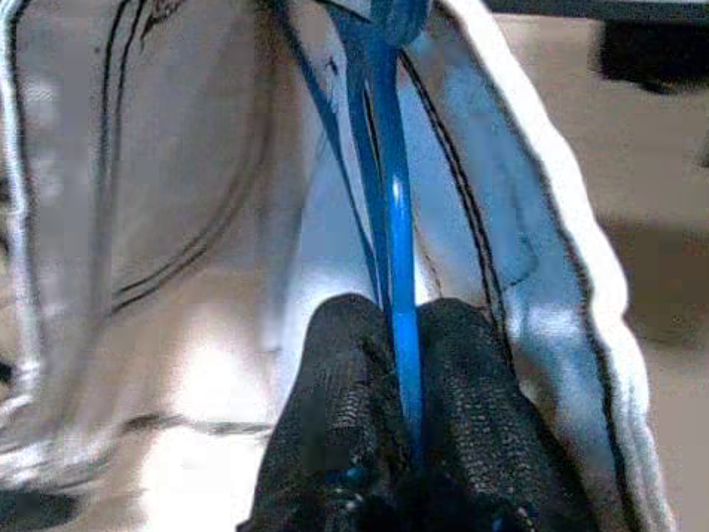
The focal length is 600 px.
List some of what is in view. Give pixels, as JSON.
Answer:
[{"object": "thin blue hanger", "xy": [397, 222]}]

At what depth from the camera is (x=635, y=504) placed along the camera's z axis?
66 millimetres

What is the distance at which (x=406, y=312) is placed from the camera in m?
0.077

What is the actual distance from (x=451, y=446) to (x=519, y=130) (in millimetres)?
40

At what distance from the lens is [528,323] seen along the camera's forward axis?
0.274ft

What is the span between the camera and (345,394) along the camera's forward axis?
0.220 feet

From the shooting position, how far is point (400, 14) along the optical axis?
0.066 meters

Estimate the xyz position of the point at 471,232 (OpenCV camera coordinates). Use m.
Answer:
(0.019, -0.006, 0.100)

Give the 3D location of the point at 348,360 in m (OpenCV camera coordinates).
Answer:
(-0.001, 0.011, 0.073)

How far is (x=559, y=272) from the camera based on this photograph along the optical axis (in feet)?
0.250

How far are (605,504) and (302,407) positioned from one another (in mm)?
36

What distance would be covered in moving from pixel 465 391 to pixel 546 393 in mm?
17

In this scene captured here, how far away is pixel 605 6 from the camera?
1.398 ft

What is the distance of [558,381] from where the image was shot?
7.6 centimetres
